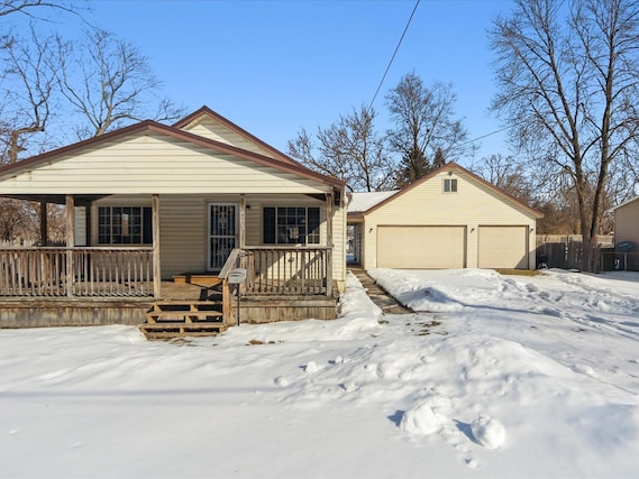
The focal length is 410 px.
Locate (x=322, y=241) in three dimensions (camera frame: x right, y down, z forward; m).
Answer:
(0.09, 0.06, 11.53)

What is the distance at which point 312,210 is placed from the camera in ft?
37.3

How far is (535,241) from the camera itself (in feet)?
67.5

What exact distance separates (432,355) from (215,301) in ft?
16.2

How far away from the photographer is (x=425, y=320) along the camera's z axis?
8360 millimetres

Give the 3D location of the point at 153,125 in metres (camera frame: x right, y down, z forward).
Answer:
(-3.30, -2.27, 8.04)

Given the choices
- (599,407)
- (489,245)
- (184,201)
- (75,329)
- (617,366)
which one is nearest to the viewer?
(599,407)

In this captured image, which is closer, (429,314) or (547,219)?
(429,314)

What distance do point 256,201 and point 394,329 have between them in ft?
17.8

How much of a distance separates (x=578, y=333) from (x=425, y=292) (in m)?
4.52

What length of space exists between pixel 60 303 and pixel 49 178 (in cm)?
251

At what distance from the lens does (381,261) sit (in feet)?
67.4

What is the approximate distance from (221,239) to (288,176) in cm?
386

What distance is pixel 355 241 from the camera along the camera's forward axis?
26672mm

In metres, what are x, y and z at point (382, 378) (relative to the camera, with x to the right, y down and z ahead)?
(0.68, 1.52, 4.45)

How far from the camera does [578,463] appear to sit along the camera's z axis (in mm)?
2891

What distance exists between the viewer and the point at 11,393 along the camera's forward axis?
4408 millimetres

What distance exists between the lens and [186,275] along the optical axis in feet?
34.9

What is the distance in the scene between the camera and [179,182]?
8.21m

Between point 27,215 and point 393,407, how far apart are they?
17.2m

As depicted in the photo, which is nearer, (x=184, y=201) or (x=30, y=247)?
(x=30, y=247)

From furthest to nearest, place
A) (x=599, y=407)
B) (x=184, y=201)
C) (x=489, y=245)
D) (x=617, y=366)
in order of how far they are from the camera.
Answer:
(x=489, y=245)
(x=184, y=201)
(x=617, y=366)
(x=599, y=407)
